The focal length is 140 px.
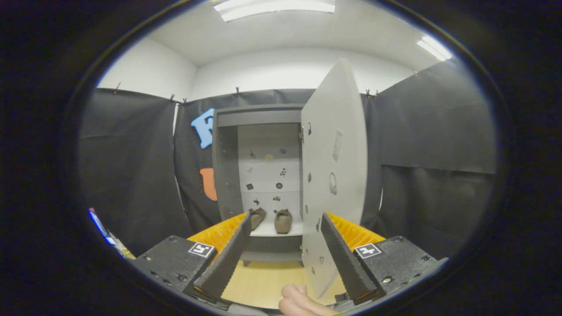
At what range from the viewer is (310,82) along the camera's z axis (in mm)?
1395

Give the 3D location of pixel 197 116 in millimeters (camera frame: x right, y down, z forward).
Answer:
(-748, -460, 994)

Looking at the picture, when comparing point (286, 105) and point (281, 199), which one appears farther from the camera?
point (281, 199)

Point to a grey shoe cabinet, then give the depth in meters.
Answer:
(259,117), 0.514 meters

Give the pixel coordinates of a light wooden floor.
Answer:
(263, 281)

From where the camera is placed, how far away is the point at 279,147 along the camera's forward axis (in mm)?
816

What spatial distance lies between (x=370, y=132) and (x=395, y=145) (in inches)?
10.70

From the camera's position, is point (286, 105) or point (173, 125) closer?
point (286, 105)

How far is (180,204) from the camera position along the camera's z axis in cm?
98.0

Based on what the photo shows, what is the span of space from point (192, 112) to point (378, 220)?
203.0 cm

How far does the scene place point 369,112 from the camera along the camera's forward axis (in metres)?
1.040

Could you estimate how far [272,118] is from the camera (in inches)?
20.32

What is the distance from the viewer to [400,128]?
771 mm

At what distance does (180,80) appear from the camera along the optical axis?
48.72 inches

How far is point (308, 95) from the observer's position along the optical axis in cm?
105.2

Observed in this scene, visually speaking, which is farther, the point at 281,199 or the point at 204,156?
the point at 204,156

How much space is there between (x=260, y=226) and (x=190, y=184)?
0.775 m

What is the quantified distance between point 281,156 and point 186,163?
82.5 cm

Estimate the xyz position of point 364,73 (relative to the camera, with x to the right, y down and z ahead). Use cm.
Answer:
(97.8, -129.4, 123.0)
